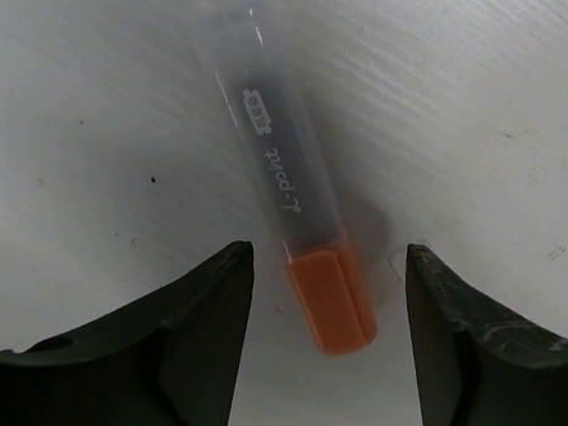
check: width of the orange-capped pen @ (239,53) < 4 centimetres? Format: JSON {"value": true}
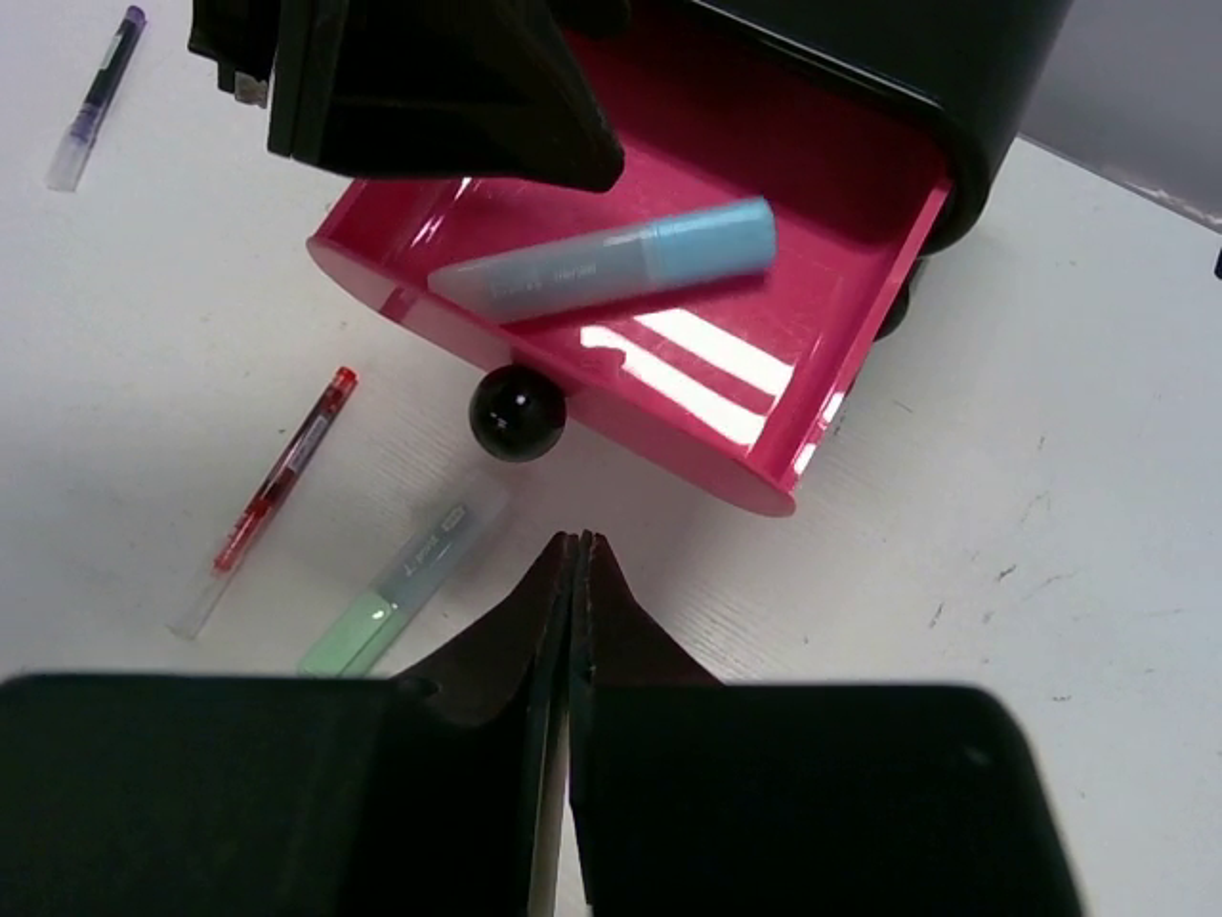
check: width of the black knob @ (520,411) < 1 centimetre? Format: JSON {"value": false}
